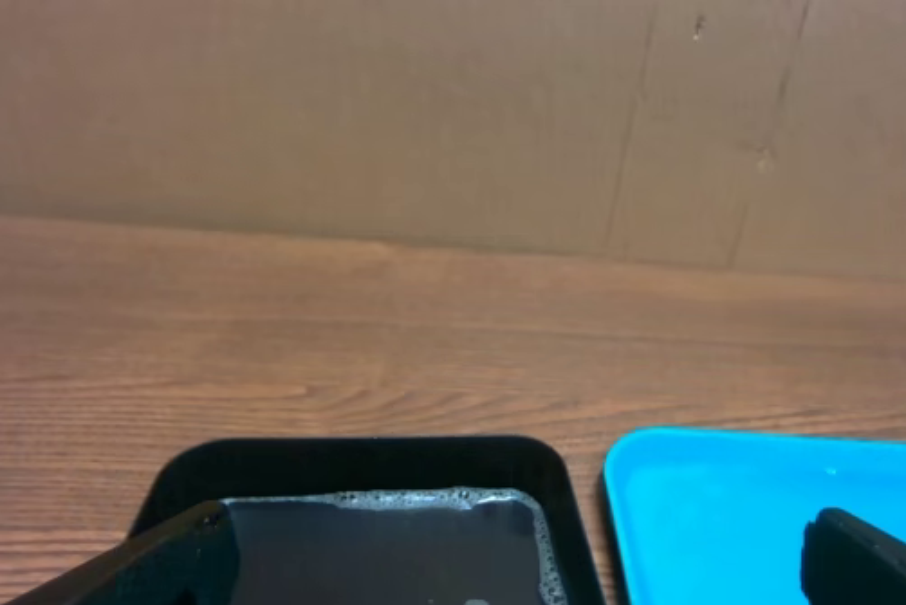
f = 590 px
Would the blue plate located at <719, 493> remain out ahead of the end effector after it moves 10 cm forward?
Yes.
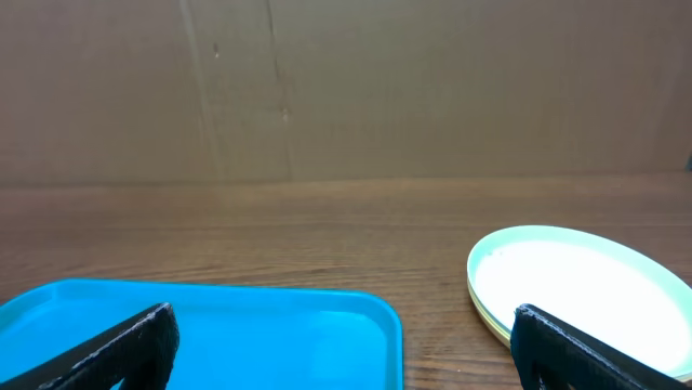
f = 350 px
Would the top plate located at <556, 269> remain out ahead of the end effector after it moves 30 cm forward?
No.
